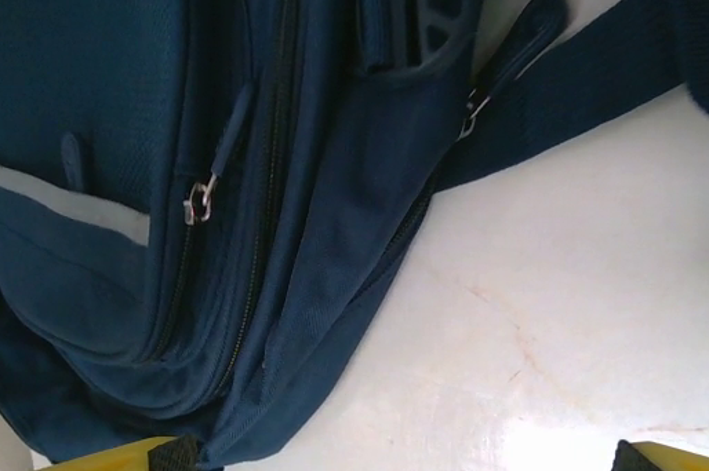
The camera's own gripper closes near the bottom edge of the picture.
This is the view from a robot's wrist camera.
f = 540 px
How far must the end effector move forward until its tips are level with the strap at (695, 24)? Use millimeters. ~55 millimeters
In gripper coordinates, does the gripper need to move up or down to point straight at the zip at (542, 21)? Up
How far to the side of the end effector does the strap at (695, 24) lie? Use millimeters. Right 60 millimeters
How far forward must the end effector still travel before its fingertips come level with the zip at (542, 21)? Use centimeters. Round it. ~9 centimeters
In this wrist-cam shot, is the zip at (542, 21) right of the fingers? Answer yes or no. Yes
